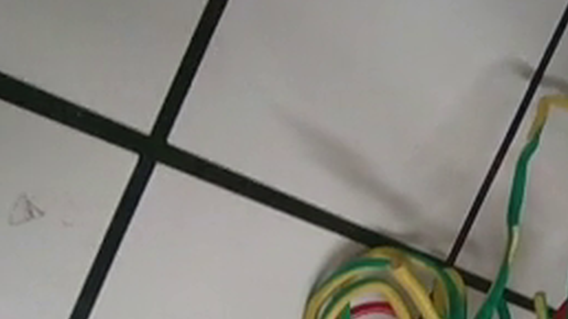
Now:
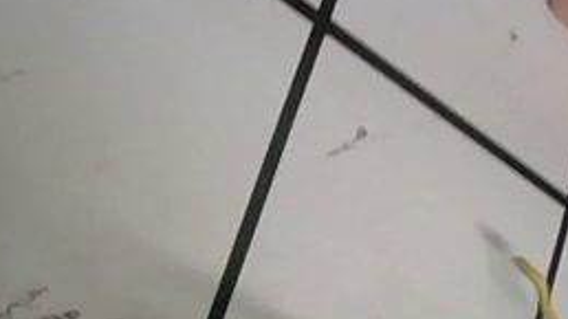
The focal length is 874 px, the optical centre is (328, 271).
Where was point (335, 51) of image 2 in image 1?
out of view
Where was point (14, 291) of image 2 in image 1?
out of view
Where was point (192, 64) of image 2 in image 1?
out of view
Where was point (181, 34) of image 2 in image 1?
out of view
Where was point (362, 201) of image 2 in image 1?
out of view
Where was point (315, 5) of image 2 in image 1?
out of view
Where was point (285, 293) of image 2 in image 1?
out of view
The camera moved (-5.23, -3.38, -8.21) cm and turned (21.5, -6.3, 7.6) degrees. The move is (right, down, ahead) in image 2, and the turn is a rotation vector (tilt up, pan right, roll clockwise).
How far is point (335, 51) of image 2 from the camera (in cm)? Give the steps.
In image 1: out of view, so can't triangulate
Depth ≈ 20.0 cm
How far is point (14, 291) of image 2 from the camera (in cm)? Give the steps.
In image 1: out of view, so can't triangulate
Depth ≈ 15.6 cm
